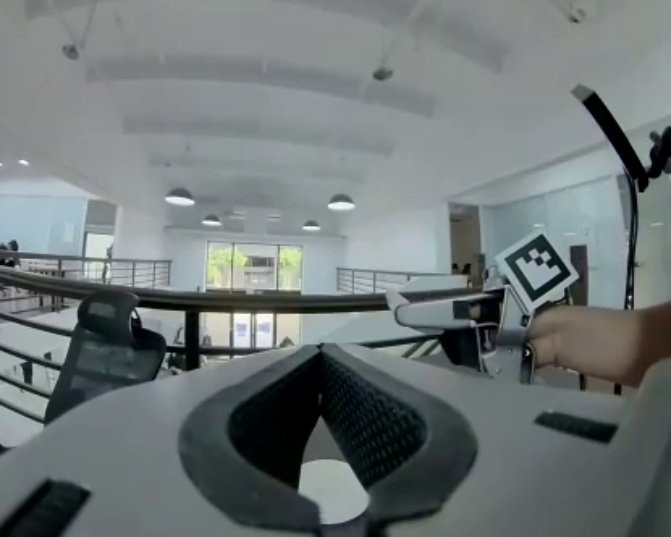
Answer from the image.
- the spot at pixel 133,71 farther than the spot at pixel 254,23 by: 0.29 meters
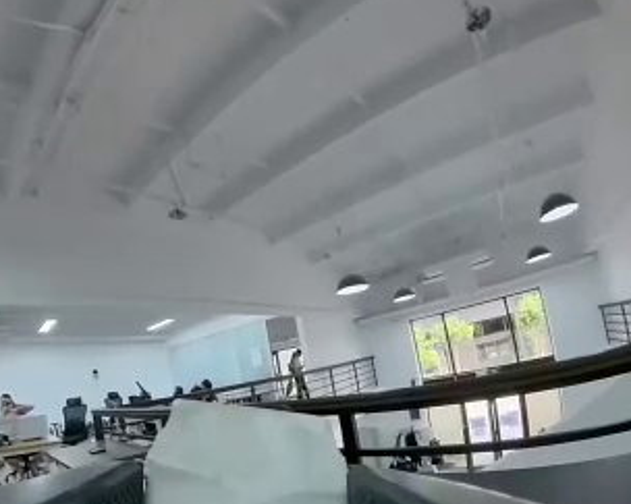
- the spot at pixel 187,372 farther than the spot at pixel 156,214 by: 1.60 meters
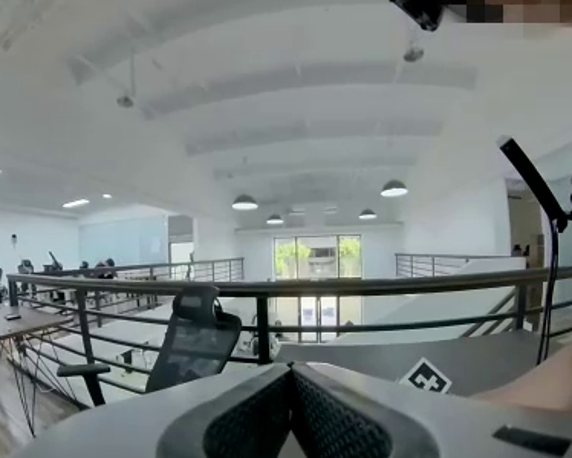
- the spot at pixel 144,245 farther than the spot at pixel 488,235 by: 1.92 meters
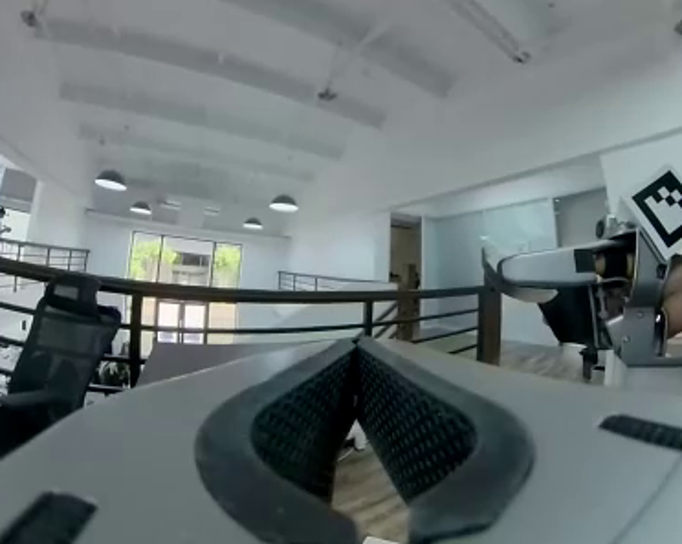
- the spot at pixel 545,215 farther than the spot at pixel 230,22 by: 1.73 meters
